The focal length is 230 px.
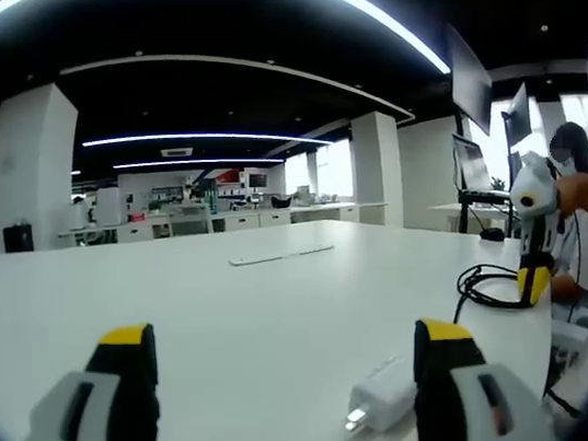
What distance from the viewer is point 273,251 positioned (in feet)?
2.170

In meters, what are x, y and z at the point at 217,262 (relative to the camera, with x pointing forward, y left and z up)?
(0.559, 0.195, -0.106)

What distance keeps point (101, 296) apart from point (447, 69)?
3857 mm

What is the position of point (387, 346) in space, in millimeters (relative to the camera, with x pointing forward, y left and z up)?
(194, -95, -126)

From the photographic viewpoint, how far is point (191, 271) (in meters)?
0.478

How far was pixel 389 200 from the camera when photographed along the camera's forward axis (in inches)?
178.47

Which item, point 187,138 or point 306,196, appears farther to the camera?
point 306,196

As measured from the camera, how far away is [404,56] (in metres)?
2.411

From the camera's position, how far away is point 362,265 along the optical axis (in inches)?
18.80

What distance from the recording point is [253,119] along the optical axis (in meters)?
4.670

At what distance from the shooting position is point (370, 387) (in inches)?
4.10

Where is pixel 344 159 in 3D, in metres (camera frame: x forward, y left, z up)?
(6.404, -1.466, 1.766)

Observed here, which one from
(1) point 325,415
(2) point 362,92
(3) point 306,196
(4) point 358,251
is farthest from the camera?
(3) point 306,196

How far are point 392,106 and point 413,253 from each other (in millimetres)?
4637

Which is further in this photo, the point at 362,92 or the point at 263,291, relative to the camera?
the point at 362,92

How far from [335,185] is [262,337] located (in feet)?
21.618

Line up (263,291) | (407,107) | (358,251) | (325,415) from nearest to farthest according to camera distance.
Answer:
(325,415) < (263,291) < (358,251) < (407,107)

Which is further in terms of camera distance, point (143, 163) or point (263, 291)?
point (143, 163)

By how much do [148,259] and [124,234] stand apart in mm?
1843

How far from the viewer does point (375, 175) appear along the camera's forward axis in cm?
460.0

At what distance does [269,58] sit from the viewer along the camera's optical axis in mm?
2558

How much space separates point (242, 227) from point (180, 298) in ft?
7.476

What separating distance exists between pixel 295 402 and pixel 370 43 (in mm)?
3360
